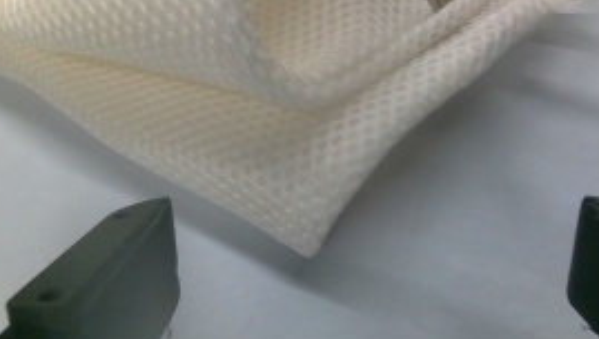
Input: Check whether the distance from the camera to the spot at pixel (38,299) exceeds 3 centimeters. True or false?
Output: True
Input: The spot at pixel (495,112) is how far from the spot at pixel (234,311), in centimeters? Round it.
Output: 12 centimeters
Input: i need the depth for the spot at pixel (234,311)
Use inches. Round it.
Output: 6 inches
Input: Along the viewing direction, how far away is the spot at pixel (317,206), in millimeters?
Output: 129 millimeters
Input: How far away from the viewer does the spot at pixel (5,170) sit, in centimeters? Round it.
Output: 19 centimeters
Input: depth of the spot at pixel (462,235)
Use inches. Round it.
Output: 6 inches
